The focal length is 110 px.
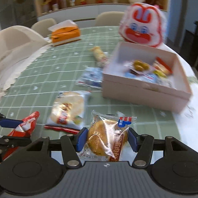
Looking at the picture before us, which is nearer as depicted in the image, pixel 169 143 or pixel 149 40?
pixel 169 143

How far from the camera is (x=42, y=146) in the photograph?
0.07 m

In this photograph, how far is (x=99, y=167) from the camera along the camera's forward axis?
52mm

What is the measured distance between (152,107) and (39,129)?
0.26 m

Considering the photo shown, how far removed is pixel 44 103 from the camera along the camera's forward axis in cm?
27.6

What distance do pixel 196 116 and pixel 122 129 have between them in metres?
0.24

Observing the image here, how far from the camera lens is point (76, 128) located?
0.714 ft

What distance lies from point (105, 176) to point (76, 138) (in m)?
0.05

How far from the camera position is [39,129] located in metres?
0.23

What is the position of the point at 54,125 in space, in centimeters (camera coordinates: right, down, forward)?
(-9.4, 5.4, 22.4)

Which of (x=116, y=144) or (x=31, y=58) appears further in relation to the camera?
(x=31, y=58)

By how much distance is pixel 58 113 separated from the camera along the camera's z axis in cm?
23.0

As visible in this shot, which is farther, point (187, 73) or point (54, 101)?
point (187, 73)

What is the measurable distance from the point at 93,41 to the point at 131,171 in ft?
1.89

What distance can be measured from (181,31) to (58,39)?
315.0 centimetres

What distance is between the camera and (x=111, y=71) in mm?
303

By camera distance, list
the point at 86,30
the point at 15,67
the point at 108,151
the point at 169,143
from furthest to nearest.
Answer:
the point at 86,30
the point at 15,67
the point at 108,151
the point at 169,143

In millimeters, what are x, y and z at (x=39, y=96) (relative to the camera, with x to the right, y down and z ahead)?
(-170, -8, 295)

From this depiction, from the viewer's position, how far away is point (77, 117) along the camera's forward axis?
22.2cm

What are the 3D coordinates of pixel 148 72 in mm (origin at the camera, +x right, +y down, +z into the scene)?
(143, -77, 300)

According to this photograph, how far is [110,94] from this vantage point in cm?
25.9

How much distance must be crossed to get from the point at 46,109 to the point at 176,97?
0.986 ft

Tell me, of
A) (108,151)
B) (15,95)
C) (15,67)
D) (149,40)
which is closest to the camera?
(108,151)
